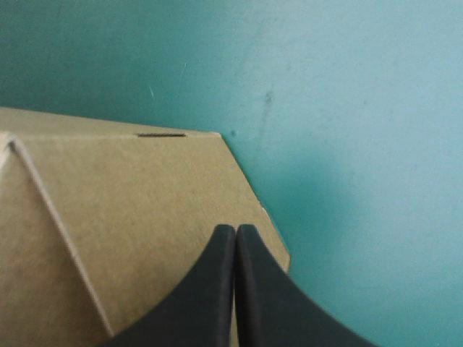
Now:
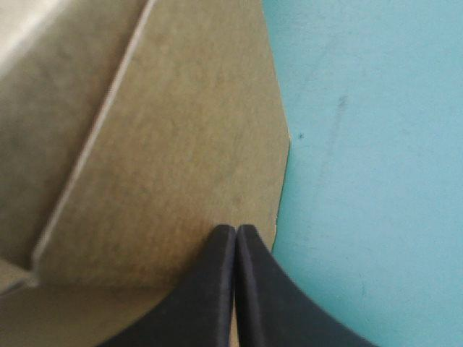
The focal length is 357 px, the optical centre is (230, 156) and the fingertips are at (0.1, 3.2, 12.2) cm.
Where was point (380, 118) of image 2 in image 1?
[302, 113]
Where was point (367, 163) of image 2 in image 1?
[291, 157]
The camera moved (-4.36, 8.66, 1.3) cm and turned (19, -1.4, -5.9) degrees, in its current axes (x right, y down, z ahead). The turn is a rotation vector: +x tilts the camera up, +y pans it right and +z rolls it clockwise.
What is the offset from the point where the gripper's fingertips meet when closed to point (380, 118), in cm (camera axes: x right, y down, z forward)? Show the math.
Match in image 1: (302, 113)
Lens distortion: small
With the camera's turn undone = (302, 113) rotated by (-19, 1.4, 5.9) degrees = (311, 241)
Disparity in y = 241 - 118 = 123 px
Pixels from centre = 241 - 156 = 85 px
Depth = (focal length · move down - pixels from centre · move ahead) / disparity = (357 · 8.66 - 85 · 1.3) / 123 = (3091.62 - 110.5) / 123 = 2981.12 / 123 = 24.2 cm
Right of the camera = (x - centre x) · depth / focal length = (380 - 230) · 24.2 / 357 = 10.2 cm
Down from the camera = (y - centre y) · depth / focal length = (118 - 156) · 24.2 / 357 = -2.6 cm
Offset = (right, down, depth) - fingertips = (10.2, -2.6, 24.2) - (0.1, 3.2, 12.2) = (10.1, -5.8, 12.0) cm
Between the fingers? no
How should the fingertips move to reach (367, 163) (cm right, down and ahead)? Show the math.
Match in image 1: (291, 157)
Lens distortion: small
With the camera's turn undone = (291, 157) rotated by (-19, 1.4, 5.9) degrees = (297, 288)
Disparity in y = 288 - 163 = 125 px
Pixels from centre = 288 - 156 = 132 px
Depth = (focal length · move down - pixels from centre · move ahead) / disparity = (357 · 8.66 - 132 · 1.3) / 125 = (3091.62 - 171.6) / 125 = 2920.02 / 125 = 23.4 cm
Right of the camera = (x - centre x) · depth / focal length = (367 - 230) · 23.4 / 357 = 9.0 cm
Down from the camera = (y - centre y) · depth / focal length = (163 - 156) · 23.4 / 357 = 0.5 cm
Offset = (right, down, depth) - fingertips = (9.0, 0.5, 23.4) - (0.1, 3.2, 12.2) = (8.9, -2.7, 11.2) cm
Between the fingers? no
